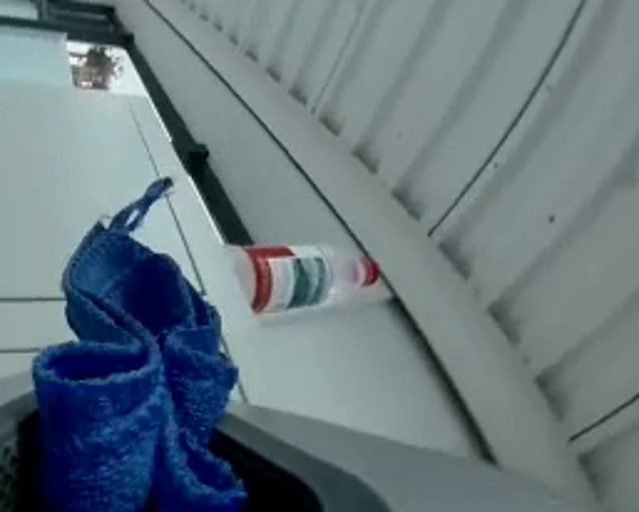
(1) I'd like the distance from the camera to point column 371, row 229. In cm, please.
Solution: The depth is 127.4cm.
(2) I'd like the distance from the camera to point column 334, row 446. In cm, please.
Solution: The depth is 8.5cm.
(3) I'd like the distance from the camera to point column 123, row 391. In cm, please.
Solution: The depth is 6.8cm.
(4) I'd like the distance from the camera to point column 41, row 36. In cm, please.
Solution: The depth is 187.6cm.
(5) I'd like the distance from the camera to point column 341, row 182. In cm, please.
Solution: The depth is 134.1cm.
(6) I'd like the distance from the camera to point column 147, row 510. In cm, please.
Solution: The depth is 7.5cm.
